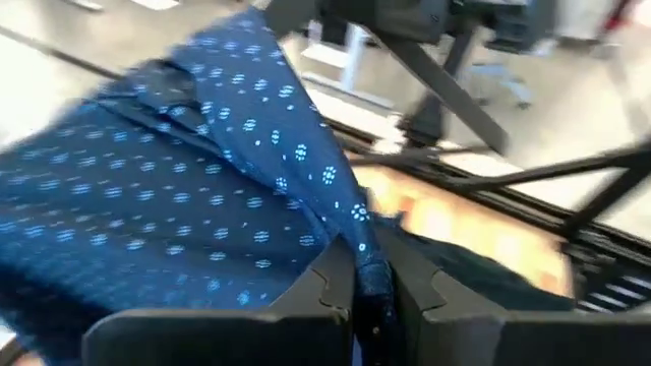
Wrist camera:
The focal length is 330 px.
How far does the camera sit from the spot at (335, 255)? around 0.3 feet
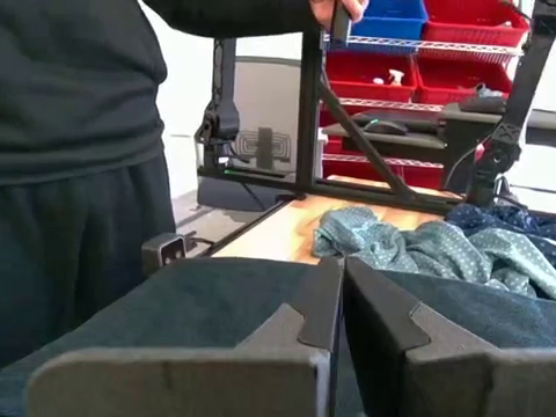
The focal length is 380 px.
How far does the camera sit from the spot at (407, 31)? around 7.5 feet
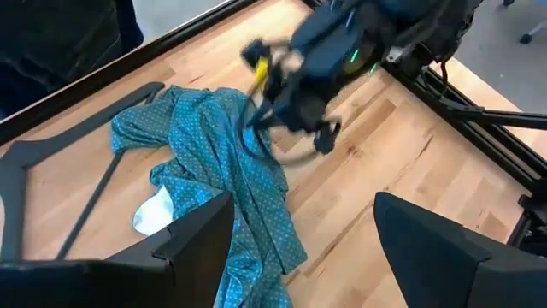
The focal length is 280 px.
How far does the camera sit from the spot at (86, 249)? around 1.3 feet
